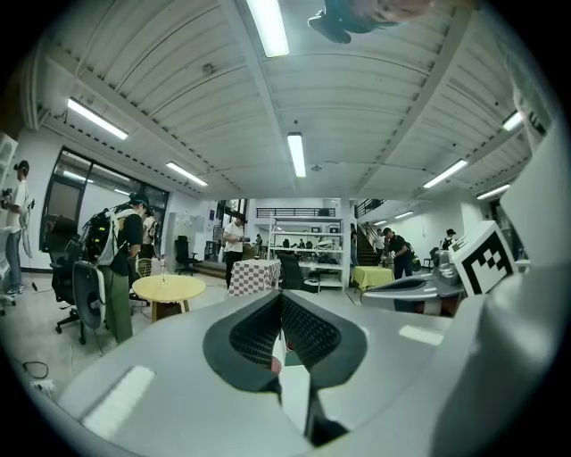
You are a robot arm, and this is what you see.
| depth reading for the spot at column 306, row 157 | 2.58 m |
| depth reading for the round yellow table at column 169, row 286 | 0.82 m |
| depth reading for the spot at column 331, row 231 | 3.47 m |
